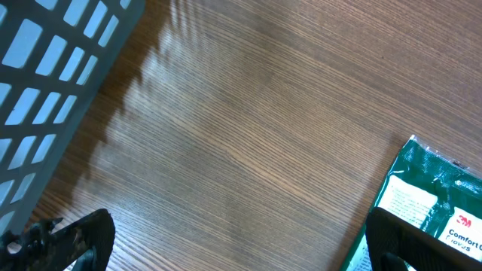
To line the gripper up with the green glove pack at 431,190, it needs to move 0.195 metres right.
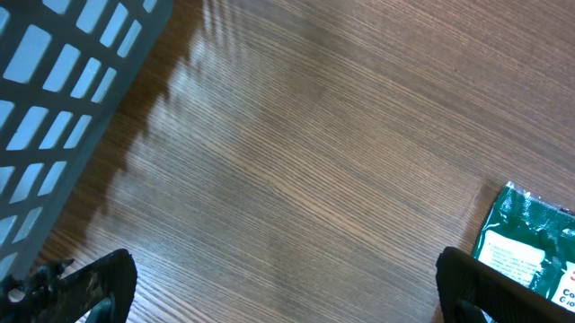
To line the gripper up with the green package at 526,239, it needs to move 0.209 metres right.
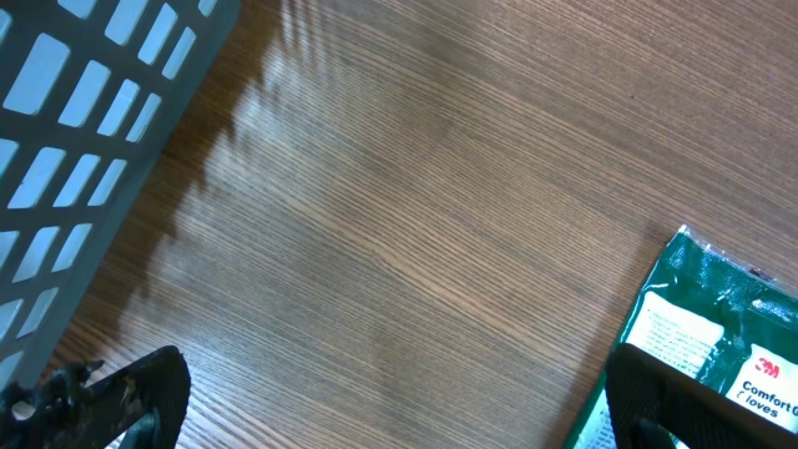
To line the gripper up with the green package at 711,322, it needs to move 0.197 metres right.
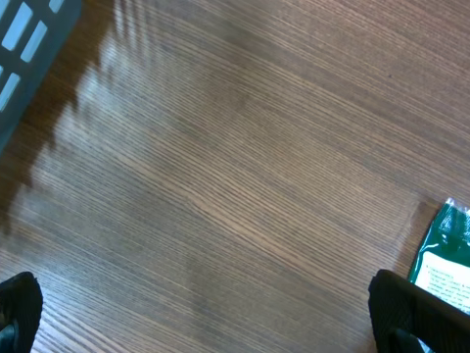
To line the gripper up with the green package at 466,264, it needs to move 0.208 metres right.
